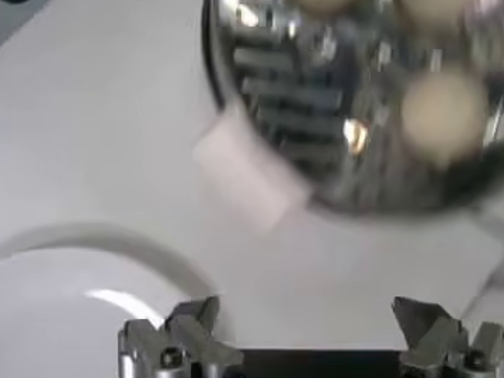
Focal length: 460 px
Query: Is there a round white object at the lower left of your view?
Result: Yes, a round white object is partly visible at the lower left.
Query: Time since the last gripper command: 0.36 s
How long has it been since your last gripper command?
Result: 0.36 s
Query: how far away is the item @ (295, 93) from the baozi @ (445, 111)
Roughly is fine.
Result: ~12 cm.
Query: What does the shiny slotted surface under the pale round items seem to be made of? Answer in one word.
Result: Metal
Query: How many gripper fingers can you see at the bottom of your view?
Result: Two fingers
